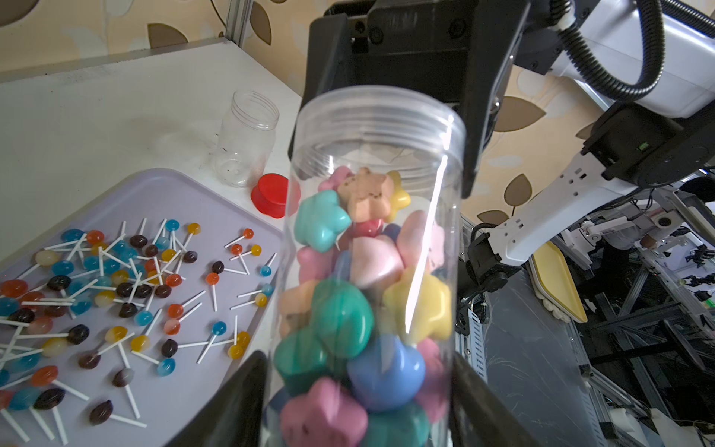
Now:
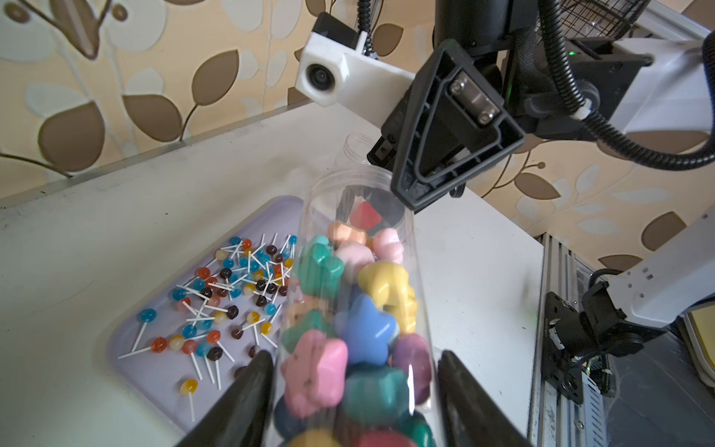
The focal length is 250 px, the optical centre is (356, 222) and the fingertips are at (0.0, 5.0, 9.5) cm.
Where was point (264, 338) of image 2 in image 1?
[138, 356]
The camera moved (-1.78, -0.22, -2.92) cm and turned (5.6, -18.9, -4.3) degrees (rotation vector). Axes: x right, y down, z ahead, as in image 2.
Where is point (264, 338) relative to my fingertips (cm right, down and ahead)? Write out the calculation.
Same point in image 1: (138, 356)
Lens distortion: small
With the camera's turn undone = (138, 356) rotated by (-5.6, 18.9, 4.3) degrees = (239, 347)
Shift in x = 239 - 264 = -25 px
Pixels from centre = 239 - 356 = -117 px
Depth = (focal length * move right - pixels from centre * move ahead) / shift = (250 * (-1.78) - (-117) * (-2.92)) / (-25) = (-445 - 341.64) / (-25) = -786.64 / (-25) = 31.5 cm
Right of the camera ≈ -11.6 cm
Down from the camera ≈ 13.6 cm
Offset = (right, down, depth) - fingertips = (-11.6, 13.6, 31.5) - (0.0, 5.0, 9.5) = (-11.6, 8.6, 22.0) cm
Between the fingers? no
